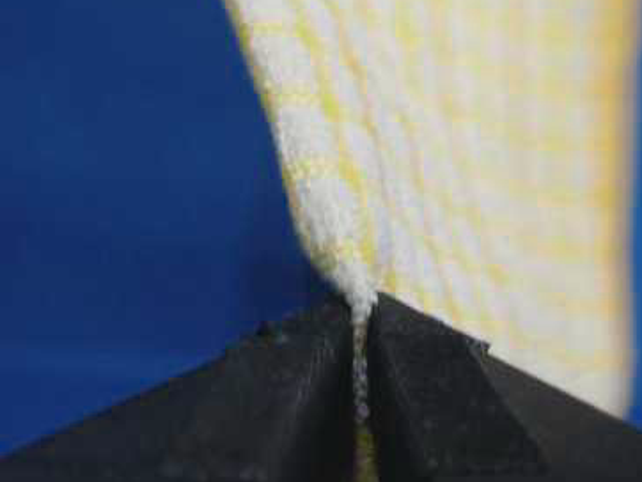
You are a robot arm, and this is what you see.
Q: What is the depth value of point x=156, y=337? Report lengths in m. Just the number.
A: 0.274
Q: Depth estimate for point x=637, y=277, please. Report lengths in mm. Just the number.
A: 277
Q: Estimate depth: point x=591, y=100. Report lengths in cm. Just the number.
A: 27.5
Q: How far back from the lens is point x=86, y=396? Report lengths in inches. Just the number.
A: 10.7
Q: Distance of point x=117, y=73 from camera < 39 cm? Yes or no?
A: yes
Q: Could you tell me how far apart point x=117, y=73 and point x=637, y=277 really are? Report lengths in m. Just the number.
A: 0.139
